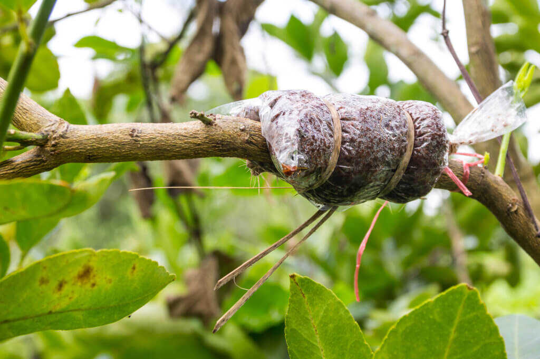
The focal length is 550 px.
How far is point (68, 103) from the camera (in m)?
0.45
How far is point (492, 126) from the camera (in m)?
0.37
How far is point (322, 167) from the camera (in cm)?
30.1
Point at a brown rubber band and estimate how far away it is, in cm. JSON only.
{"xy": [334, 149], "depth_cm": 30.3}
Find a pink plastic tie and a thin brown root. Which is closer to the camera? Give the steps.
Pink plastic tie: pixel (362, 252), depth ≈ 35.3 cm
Thin brown root: pixel (205, 187), depth ≈ 30.0 cm
Comparison: 30.0 < 35.3
Closer: thin brown root
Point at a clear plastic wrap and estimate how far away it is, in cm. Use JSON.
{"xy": [358, 148], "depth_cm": 30.9}
